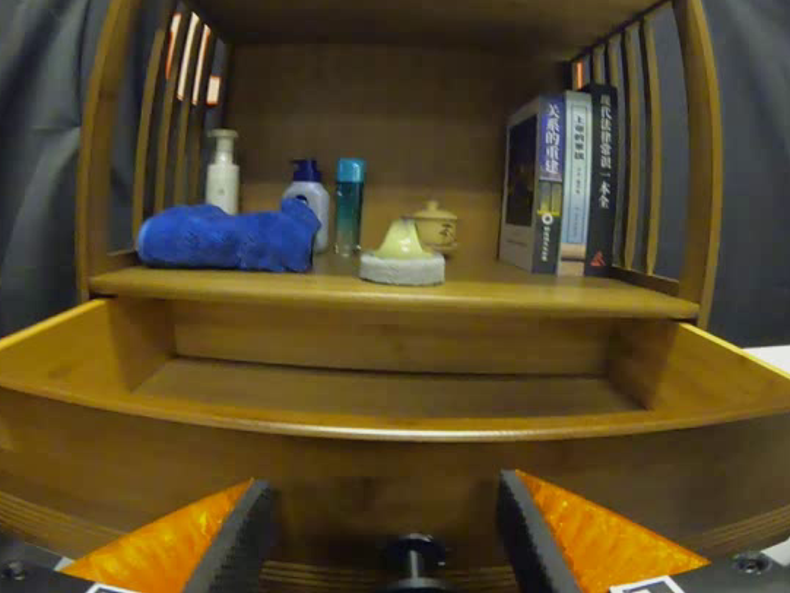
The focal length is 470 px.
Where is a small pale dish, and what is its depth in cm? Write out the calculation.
Pixel: (402, 259)
Endpoints: (364, 251), (435, 251)
Apparent size = 435 - 364 = 71 px
True size ≈ 6.4 cm
Depth = focal length · true size / apparent size = 470 · 6.4 / 71 = 42.4 cm
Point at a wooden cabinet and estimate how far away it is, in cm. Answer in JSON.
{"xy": [390, 190], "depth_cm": 69.3}
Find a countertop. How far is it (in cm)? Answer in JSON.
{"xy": [565, 295], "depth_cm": 38.8}
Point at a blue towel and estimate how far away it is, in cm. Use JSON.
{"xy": [229, 238], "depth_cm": 41.4}
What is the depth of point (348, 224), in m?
0.635
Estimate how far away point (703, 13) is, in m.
0.308
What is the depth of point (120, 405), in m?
0.145
